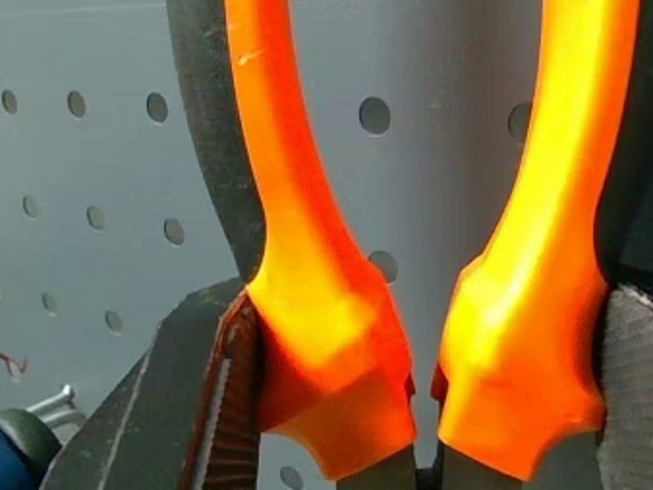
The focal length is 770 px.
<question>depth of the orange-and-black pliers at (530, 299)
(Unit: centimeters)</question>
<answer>7.8</answer>
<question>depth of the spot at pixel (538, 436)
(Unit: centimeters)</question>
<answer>8.3</answer>
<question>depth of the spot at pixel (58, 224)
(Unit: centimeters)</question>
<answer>17.5</answer>
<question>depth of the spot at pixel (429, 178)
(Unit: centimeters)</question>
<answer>11.7</answer>
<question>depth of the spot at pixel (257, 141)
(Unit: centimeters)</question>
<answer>7.6</answer>
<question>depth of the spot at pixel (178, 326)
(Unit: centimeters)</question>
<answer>7.7</answer>
